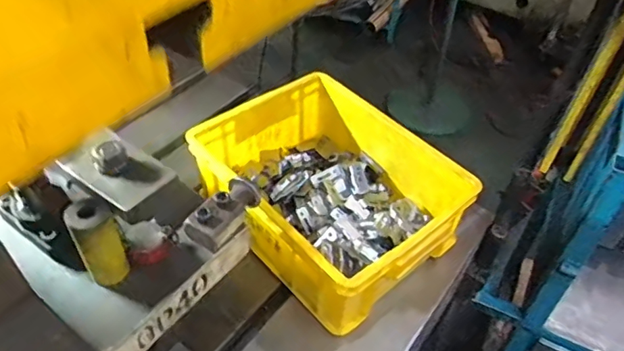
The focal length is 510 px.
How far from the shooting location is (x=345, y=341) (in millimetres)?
647

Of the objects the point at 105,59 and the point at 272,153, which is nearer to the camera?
the point at 105,59

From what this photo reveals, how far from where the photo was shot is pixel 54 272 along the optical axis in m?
0.561

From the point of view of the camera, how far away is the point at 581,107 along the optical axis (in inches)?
27.67

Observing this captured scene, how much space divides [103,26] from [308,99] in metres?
0.675

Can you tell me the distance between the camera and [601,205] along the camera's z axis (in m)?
0.767

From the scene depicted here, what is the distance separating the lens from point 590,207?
784 mm

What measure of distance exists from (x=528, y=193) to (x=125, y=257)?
0.704m

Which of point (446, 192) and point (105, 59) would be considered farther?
point (446, 192)

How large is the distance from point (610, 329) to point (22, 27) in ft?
3.777

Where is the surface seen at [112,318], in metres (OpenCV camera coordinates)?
(-0.200, 0.144, 0.516)

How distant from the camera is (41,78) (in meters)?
0.195

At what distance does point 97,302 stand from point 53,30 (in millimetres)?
407

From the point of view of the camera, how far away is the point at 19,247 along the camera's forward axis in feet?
1.932

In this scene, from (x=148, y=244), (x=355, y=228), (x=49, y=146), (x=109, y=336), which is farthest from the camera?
(x=355, y=228)

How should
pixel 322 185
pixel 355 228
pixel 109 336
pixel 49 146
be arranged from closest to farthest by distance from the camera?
pixel 49 146 < pixel 109 336 < pixel 355 228 < pixel 322 185

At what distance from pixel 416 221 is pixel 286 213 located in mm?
198

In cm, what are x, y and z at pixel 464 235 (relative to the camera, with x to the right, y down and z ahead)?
(24.5, 9.6, 81.0)

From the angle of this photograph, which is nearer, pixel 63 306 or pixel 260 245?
pixel 63 306

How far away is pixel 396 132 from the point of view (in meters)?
0.765

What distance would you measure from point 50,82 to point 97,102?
24 millimetres

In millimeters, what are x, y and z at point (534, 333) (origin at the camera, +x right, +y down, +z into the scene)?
(446, 316, 1001)

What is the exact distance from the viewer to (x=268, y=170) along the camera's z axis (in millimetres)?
820
